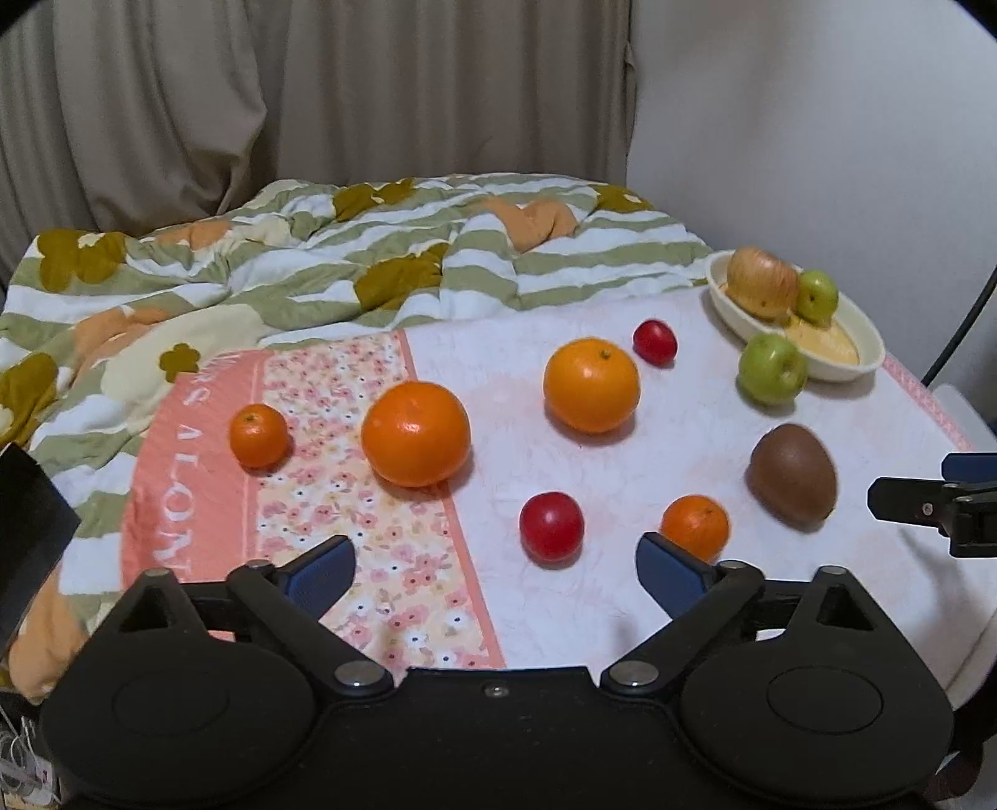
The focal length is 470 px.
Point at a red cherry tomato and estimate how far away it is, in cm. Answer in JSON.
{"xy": [552, 524], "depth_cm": 21.1}
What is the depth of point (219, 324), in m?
0.610
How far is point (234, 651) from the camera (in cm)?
6.0
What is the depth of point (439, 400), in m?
0.237
